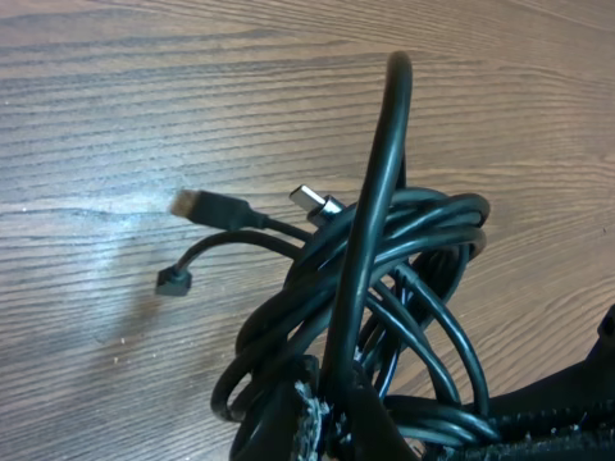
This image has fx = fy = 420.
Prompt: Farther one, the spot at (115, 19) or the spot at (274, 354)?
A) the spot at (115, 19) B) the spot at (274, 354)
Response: A

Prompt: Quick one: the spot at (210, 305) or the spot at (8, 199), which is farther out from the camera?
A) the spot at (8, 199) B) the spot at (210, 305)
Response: B

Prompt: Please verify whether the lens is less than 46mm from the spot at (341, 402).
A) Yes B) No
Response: B

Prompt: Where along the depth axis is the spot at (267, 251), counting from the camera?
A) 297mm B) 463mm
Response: A

